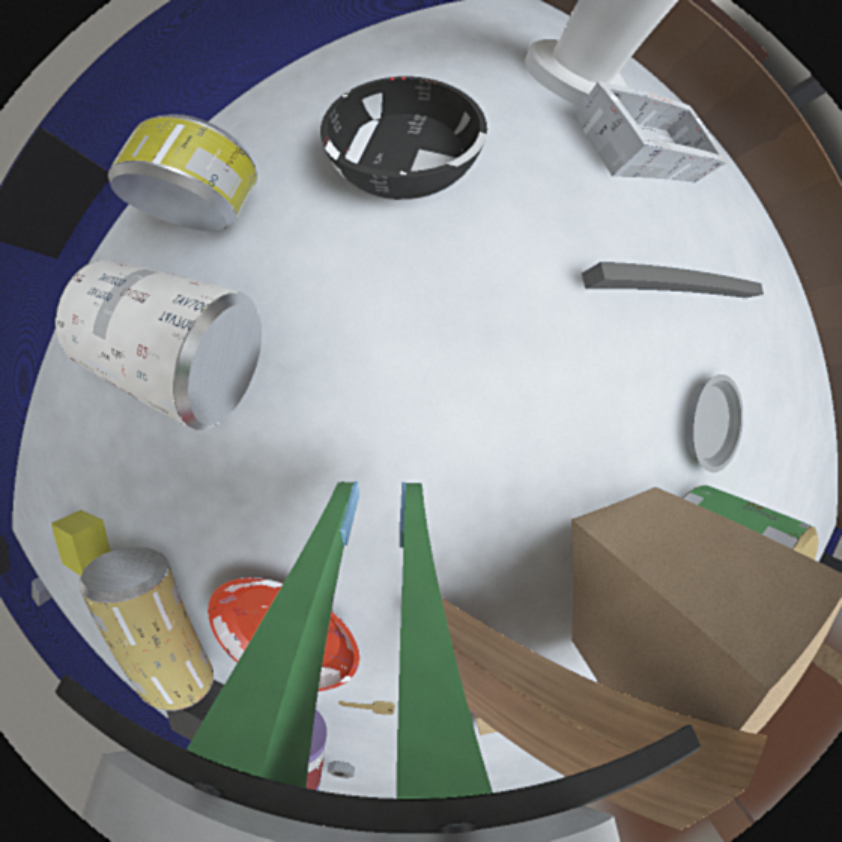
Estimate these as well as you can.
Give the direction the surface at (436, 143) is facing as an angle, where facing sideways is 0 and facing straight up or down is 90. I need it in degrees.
90
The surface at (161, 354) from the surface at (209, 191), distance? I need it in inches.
3.1
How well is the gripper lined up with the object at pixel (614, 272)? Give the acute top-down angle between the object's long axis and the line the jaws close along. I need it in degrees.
9
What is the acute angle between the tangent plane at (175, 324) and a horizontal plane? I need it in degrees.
21
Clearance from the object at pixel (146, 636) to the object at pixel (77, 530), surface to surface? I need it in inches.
1.0
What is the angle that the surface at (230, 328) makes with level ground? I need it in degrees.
90
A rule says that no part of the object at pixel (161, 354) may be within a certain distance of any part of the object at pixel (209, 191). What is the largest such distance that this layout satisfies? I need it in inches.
1.4
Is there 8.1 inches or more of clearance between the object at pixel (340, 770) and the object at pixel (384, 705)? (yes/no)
no
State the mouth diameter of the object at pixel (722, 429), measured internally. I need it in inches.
2.5
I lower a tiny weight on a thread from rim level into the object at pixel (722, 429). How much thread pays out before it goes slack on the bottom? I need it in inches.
0.4
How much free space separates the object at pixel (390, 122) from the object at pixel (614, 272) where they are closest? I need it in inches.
3.4
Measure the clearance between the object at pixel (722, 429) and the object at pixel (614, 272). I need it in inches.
2.4
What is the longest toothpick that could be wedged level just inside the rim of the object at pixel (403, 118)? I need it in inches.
3.2
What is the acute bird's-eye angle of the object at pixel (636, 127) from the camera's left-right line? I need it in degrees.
19
